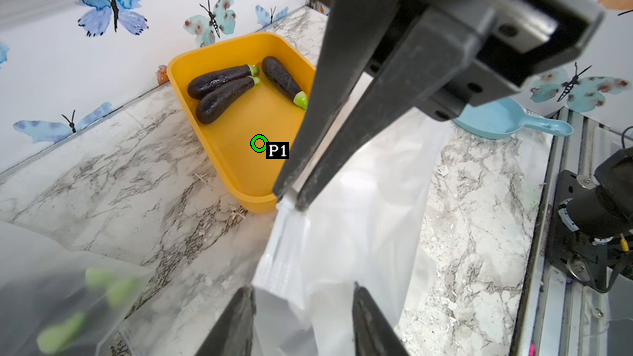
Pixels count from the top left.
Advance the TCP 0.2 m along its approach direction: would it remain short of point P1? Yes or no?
Yes.
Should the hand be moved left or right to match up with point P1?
Left.
